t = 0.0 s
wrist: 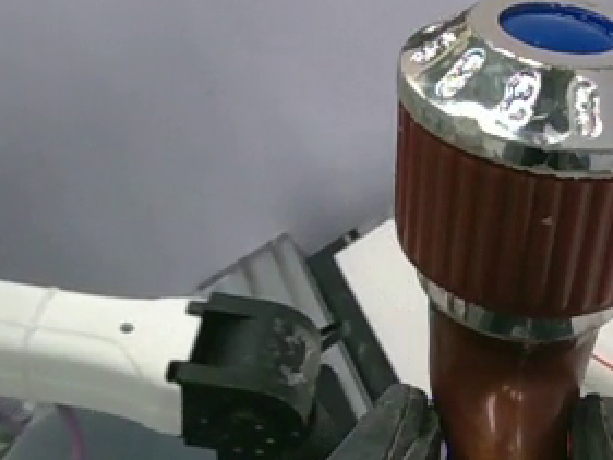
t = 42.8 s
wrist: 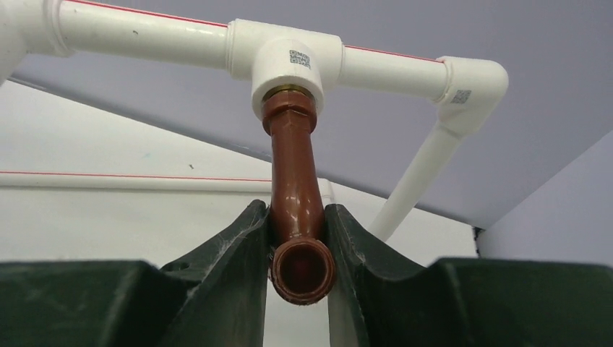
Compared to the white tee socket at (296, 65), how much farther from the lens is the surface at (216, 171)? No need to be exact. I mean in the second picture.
17 inches
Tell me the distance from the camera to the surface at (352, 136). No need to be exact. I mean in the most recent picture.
22 inches
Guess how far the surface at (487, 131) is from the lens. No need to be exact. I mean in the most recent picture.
19 inches
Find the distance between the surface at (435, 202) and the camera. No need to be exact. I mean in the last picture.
25 inches
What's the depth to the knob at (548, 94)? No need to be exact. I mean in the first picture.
4 inches
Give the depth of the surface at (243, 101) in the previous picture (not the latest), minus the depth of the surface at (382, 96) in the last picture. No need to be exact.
12 inches
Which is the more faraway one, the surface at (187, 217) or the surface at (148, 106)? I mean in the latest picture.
The surface at (148, 106)
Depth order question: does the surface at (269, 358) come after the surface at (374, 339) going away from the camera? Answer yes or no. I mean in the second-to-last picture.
No
